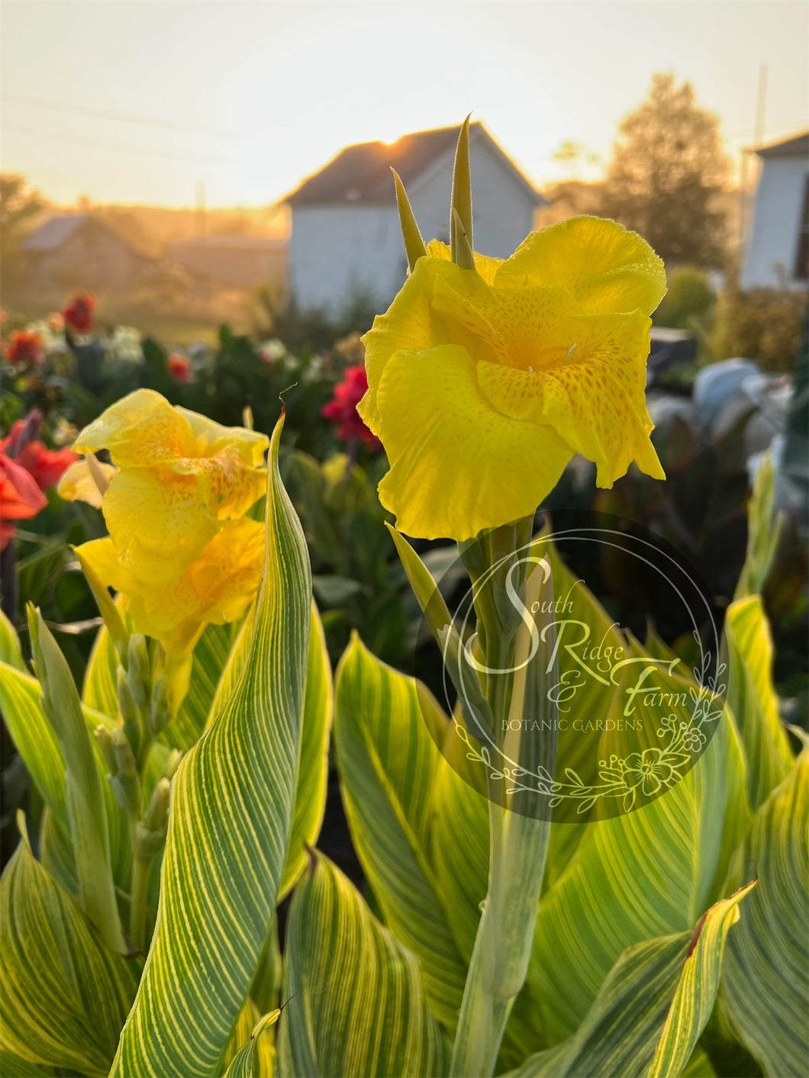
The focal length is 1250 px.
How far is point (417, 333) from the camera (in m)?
0.42
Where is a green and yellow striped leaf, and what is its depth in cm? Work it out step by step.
Pixel: (396, 811)
Edge pixels: (357, 639), (441, 1021)
Span in pixels = √((441 − 357)² + (1021 − 639)²) = 391 px
Real span ≈ 21.5 cm
Depth = focal length × real span ÷ span in pixels = 1250 × 21.5 ÷ 391 = 68.7 cm
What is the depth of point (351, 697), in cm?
69.7
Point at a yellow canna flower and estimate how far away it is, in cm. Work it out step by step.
Pixel: (514, 375)
Edge pixels: (384, 504), (643, 239)
Span in pixels = √((643 − 384)² + (504 − 239)²) = 371 px
Real span ≈ 12.2 cm
Depth = focal length × real span ÷ span in pixels = 1250 × 12.2 ÷ 371 = 41.1 cm
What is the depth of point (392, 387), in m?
0.40
